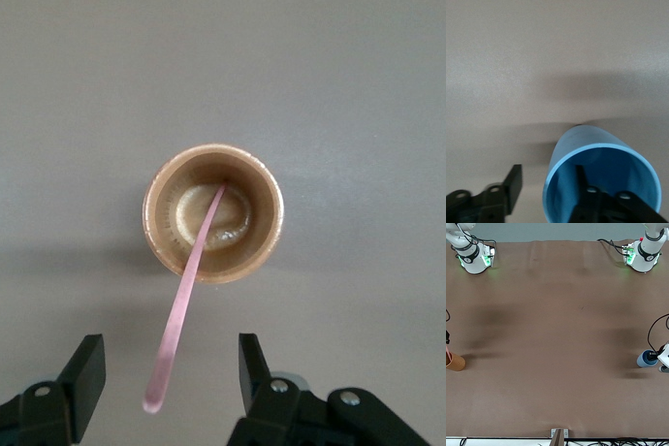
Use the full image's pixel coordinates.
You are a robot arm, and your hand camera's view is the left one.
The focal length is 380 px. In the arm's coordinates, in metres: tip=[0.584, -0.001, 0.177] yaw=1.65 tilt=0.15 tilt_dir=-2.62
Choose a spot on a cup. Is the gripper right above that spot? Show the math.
Cup: pixel (266, 188)
Going straight down, the gripper lands at: (170, 351)
Gap right in the picture: about 0.052 m
Gap up in the picture: about 0.076 m
Picture right, in the arm's axes = (cos(yaw), sin(yaw)) = (cos(1.65), sin(1.65)) = (-0.079, 0.997)
Picture up, in the arm's axes = (-sin(yaw), cos(yaw)) = (-0.997, -0.079)
Move = gap right * picture right + gap up * picture up = 0.052 * (-0.079, 0.997) + 0.076 * (-0.997, -0.079) = (-0.080, 0.046) m
New position = tip + move = (0.584, -0.001) + (-0.080, 0.046) = (0.504, 0.045) m
Length of the move = sqrt((-0.080)^2 + 0.046^2) = 0.092 m
Lined up (within 0.02 m)? 0.092 >= 0.02, so no
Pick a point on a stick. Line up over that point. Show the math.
Stick: pixel (182, 306)
Going straight down, the gripper lands at: (170, 351)
Gap right in the picture: about 0.004 m
Gap up in the picture: about 0.015 m
Picture right, in the arm's axes = (cos(yaw), sin(yaw)) = (cos(1.65), sin(1.65)) = (-0.079, 0.997)
Picture up, in the arm's axes = (-sin(yaw), cos(yaw)) = (-0.997, -0.079)
Move = gap right * picture right + gap up * picture up = 0.004 * (-0.079, 0.997) + 0.015 * (-0.997, -0.079) = (-0.015, 0.003) m
New position = tip + move = (0.584, -0.001) + (-0.015, 0.003) = (0.569, 0.002) m
Length of the move = sqrt((-0.015)^2 + 0.003^2) = 0.015 m
Lined up before moving (within 0.02 m)? 0.015 < 0.02, so yes
